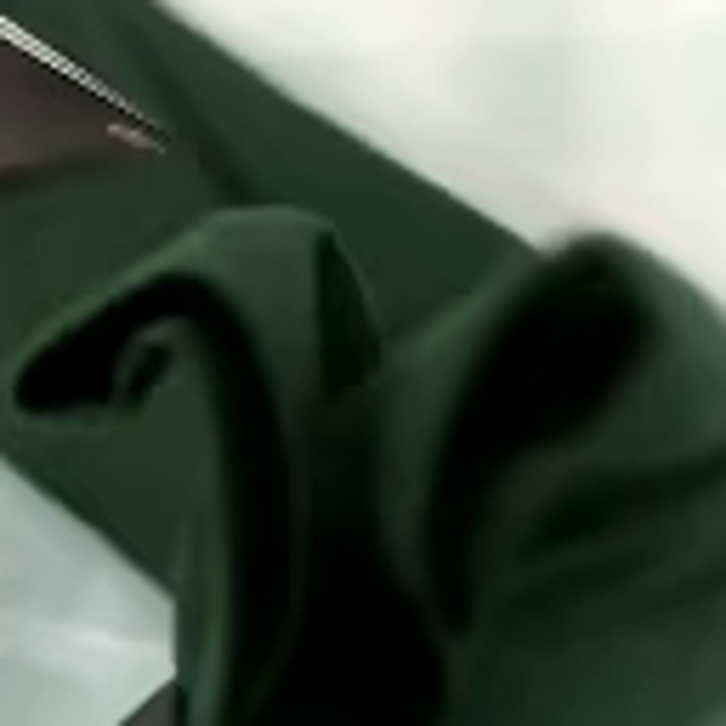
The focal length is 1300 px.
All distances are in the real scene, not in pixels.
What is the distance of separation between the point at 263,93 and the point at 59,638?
0.732ft

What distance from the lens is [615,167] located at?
16.01 inches

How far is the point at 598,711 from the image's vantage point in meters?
0.38

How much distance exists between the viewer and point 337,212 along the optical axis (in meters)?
0.44

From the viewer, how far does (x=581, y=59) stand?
0.41 metres

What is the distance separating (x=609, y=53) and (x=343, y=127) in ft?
0.30

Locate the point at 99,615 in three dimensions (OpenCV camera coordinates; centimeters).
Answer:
(-10.1, 9.8, 49.0)

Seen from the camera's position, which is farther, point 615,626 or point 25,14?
point 25,14

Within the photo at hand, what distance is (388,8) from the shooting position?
448 mm

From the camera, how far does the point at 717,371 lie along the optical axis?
36.8 centimetres

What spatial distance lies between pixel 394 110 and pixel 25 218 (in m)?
0.16

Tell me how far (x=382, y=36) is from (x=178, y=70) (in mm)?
80

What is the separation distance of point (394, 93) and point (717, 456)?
166 millimetres

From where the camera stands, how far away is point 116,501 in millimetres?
480

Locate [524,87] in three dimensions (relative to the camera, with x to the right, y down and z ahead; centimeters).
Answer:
(5.0, -8.6, 42.3)

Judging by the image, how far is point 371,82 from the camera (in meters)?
0.45

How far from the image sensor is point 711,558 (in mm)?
368

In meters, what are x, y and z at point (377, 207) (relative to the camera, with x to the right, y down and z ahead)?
(0.004, -0.052, 0.439)

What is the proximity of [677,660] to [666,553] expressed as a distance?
35 mm
